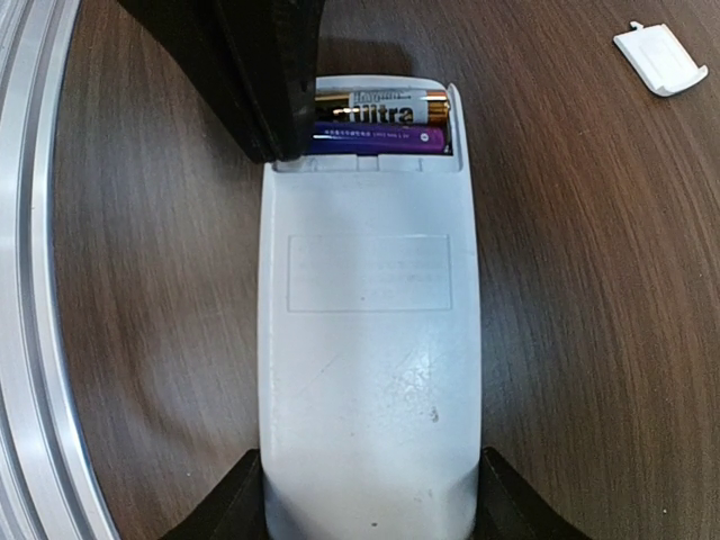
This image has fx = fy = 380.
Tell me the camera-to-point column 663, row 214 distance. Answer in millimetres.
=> Close to 110 millimetres.
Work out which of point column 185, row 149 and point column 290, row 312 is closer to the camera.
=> Closer: point column 290, row 312
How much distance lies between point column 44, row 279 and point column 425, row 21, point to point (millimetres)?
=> ~167 millimetres
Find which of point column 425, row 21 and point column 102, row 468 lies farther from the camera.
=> Probably point column 425, row 21.
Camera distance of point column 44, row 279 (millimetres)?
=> 102 millimetres from the camera.
